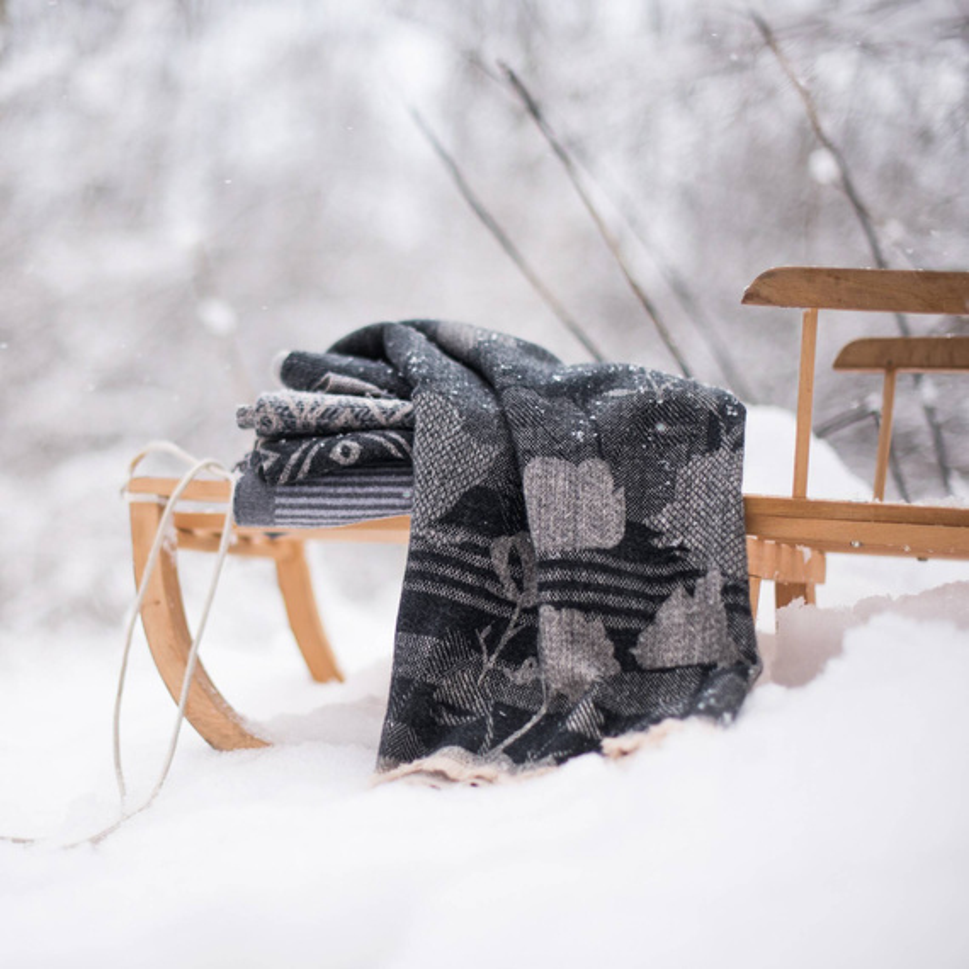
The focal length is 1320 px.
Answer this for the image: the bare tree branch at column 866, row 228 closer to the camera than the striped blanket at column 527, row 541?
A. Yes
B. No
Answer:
B. No
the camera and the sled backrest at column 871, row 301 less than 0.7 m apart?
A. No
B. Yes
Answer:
A. No
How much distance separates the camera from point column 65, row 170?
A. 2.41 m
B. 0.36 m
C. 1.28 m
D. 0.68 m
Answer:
A. 2.41 m
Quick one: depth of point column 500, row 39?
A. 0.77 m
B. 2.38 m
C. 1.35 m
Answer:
B. 2.38 m
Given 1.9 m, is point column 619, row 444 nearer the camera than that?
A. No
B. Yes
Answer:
B. Yes
